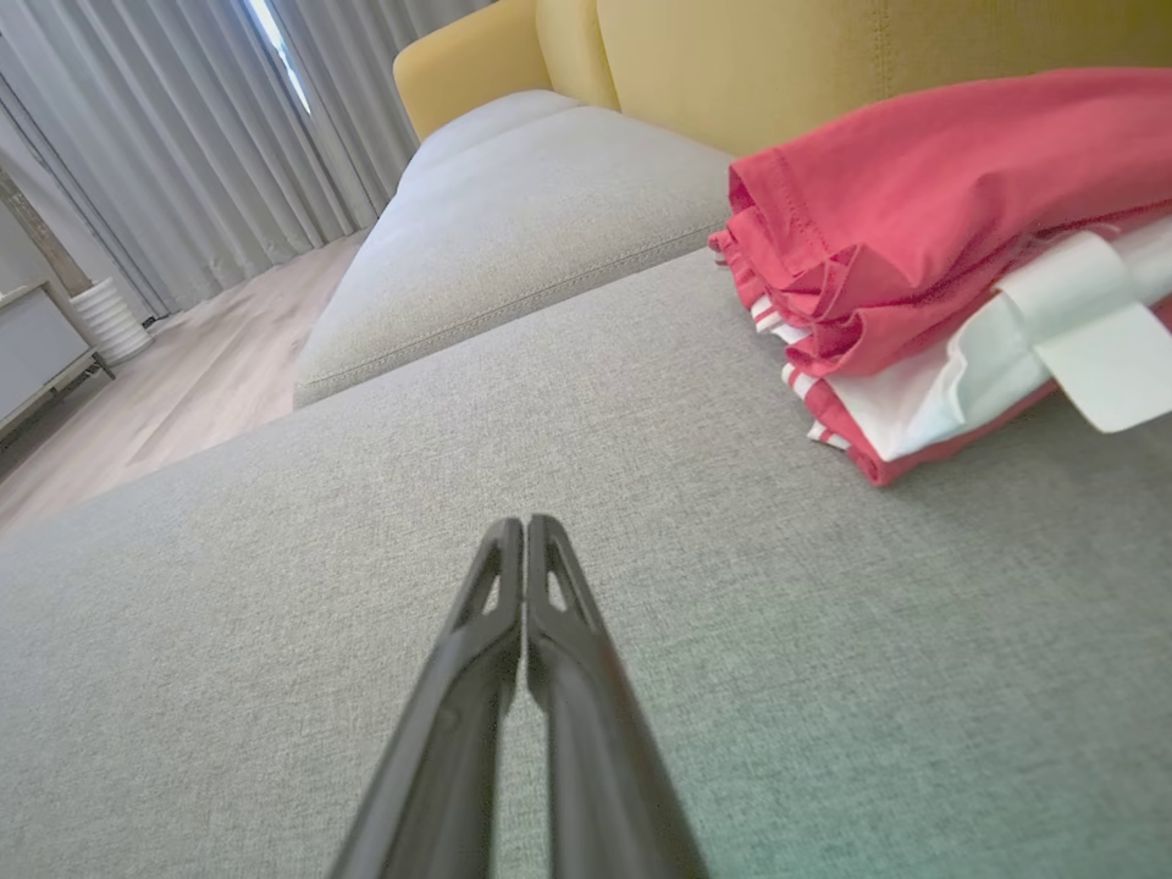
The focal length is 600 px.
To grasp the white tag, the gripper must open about 28 mm.
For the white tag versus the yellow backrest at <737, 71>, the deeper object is the yellow backrest.
